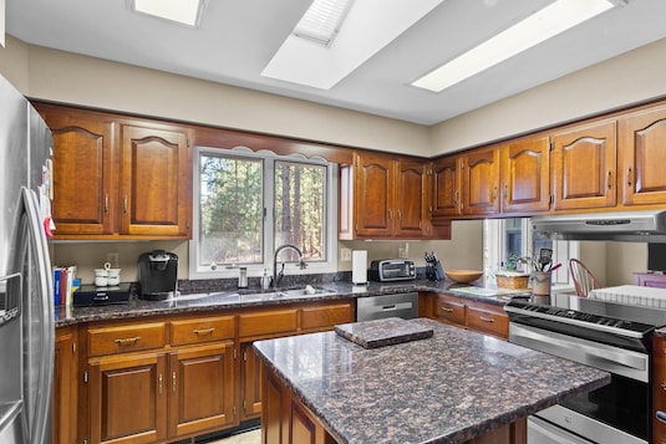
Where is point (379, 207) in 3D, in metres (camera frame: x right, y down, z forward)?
(0.44, -0.14, 3.65)

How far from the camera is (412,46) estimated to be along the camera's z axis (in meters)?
2.28

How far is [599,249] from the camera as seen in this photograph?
6.05m

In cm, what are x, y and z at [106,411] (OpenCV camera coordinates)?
(-131, 110, 231)

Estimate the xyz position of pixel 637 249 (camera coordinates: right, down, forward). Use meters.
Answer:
(5.03, 0.45, 6.08)

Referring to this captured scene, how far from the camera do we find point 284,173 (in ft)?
12.0

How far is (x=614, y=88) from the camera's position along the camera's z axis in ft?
7.71

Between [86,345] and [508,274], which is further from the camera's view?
[508,274]

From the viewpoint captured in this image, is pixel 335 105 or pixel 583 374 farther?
pixel 335 105

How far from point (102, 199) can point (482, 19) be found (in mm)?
2494

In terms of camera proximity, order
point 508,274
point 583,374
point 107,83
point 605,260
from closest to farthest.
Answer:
1. point 583,374
2. point 107,83
3. point 508,274
4. point 605,260

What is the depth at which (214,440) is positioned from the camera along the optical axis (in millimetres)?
2600

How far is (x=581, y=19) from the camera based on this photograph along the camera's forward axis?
1959 millimetres

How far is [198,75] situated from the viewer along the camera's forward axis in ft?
9.31

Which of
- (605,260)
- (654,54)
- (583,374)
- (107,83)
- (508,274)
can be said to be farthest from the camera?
(605,260)

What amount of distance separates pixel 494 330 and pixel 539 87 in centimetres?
183

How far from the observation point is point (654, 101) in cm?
221

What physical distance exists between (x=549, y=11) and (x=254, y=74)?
184 centimetres

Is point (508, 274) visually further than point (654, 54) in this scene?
Yes

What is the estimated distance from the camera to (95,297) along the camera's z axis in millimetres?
2469

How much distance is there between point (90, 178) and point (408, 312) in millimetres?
2543

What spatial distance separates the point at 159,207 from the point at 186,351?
1001 mm

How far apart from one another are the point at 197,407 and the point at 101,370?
0.61 m
